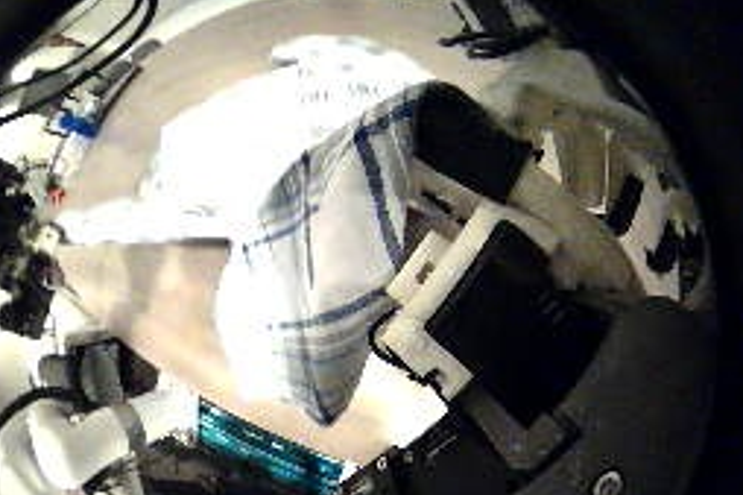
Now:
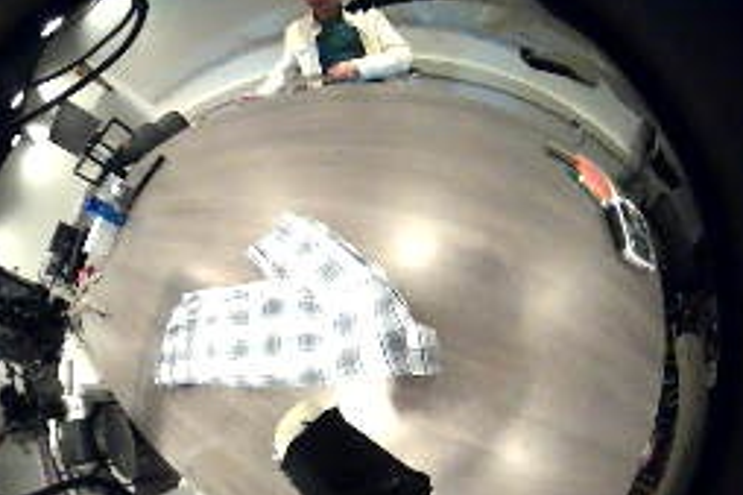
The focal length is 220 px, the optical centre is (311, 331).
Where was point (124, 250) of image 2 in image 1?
[96, 154]
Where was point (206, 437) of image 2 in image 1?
[177, 287]
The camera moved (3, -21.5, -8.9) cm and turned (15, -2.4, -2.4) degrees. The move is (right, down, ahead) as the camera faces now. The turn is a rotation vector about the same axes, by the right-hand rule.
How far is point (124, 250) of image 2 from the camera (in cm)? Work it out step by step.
Match in image 1: (96, 154)
Lens distortion: too large to triangulate
Depth ≈ 68.9 cm
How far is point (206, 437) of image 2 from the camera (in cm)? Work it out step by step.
Match in image 1: (177, 287)
Lens distortion: too large to triangulate
Depth ≈ 40.6 cm
